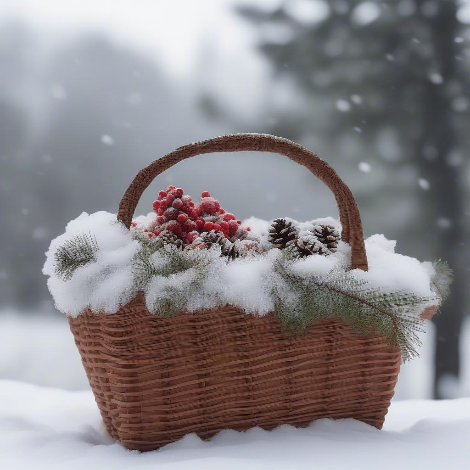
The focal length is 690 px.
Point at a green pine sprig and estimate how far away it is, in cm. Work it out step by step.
Pixel: (349, 306)
Edges: (274, 288), (421, 324)
Size in the image = √((421 - 274)² + (324 - 288)²) = 151 px
Physical size ≈ 15.3 cm
Depth = focal length · physical size / size in the image = 690 · 15.3 / 151 = 69.9 cm
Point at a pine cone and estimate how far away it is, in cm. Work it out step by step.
Pixel: (309, 247)
Edges: (292, 246), (327, 248)
Size in the image = √((327 - 292)² + (248 - 246)²) = 35 px
Physical size ≈ 3.9 cm
Depth = focal length · physical size / size in the image = 690 · 3.9 / 35 = 76.9 cm
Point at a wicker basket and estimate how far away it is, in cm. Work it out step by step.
Pixel: (232, 348)
Edges: (88, 378), (382, 336)
Size in the image = √((382 - 88)² + (378 - 336)²) = 297 px
Physical size ≈ 31.2 cm
Depth = focal length · physical size / size in the image = 690 · 31.2 / 297 = 72.5 cm
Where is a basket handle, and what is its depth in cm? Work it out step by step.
Pixel: (260, 147)
Edges: (142, 169), (352, 197)
Size in the image = √((352 - 142)² + (197 - 169)²) = 212 px
Physical size ≈ 23.4 cm
Depth = focal length · physical size / size in the image = 690 · 23.4 / 212 = 76.2 cm
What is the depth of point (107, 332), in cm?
69.9
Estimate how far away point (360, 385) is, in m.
0.778
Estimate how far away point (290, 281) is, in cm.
71.0
